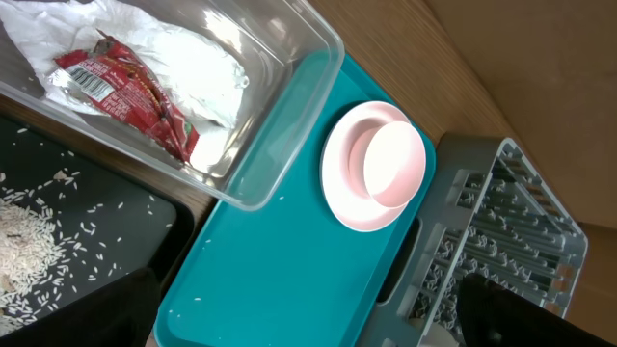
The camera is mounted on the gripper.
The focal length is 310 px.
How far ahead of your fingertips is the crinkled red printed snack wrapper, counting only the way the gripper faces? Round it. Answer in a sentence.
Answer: Projected onto the approach axis, the distance from the fingertips to the crinkled red printed snack wrapper comes to 0.18 metres.
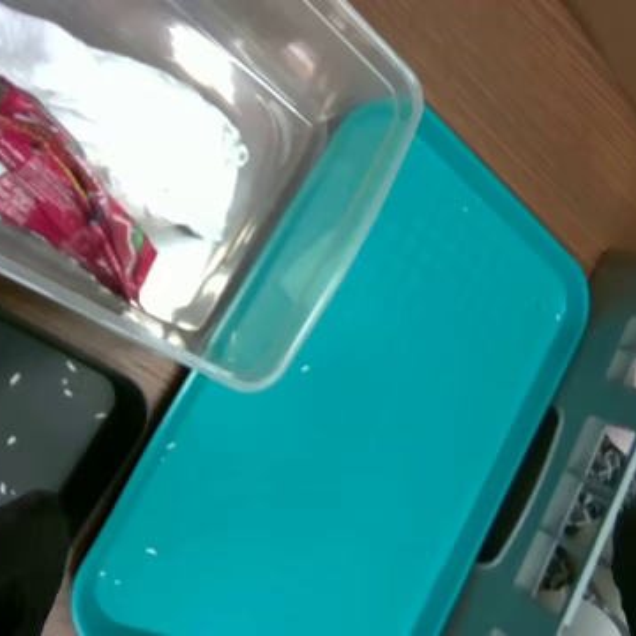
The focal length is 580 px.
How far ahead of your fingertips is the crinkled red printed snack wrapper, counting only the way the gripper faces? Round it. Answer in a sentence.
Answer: Projected onto the approach axis, the distance from the fingertips to the crinkled red printed snack wrapper comes to 0.19 metres.
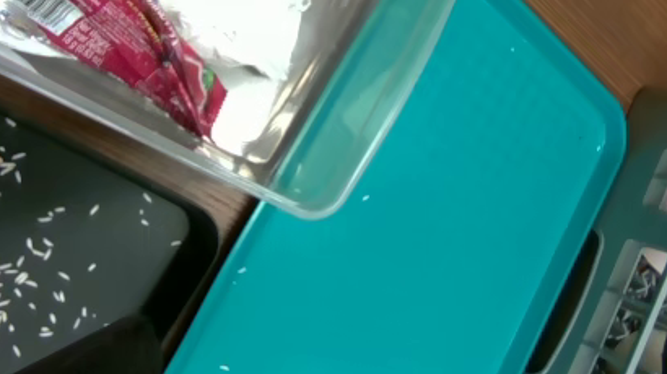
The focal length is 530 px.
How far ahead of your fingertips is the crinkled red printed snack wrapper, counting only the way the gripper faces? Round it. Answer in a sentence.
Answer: Projected onto the approach axis, the distance from the fingertips to the crinkled red printed snack wrapper comes to 0.18 metres.
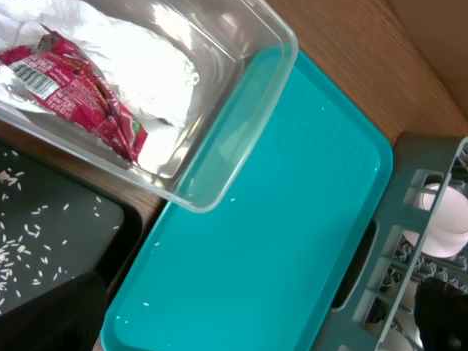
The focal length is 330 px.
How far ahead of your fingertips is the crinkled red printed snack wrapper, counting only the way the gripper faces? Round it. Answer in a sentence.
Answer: Projected onto the approach axis, the distance from the fingertips to the crinkled red printed snack wrapper comes to 0.18 metres.
